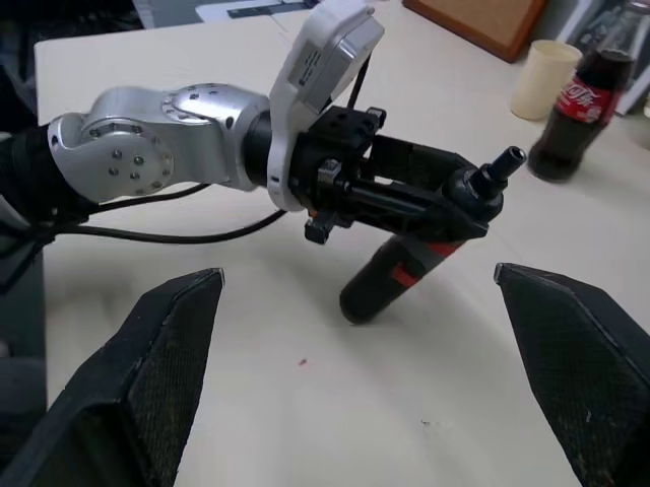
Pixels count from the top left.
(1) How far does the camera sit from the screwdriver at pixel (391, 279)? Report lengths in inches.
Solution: about 10.2 in
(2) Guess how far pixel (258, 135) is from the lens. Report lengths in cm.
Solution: about 23.5 cm
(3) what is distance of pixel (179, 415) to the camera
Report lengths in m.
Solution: about 0.073 m
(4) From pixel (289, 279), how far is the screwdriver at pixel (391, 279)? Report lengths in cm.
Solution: about 10.2 cm
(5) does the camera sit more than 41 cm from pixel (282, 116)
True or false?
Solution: false
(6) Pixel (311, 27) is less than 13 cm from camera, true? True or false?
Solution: false
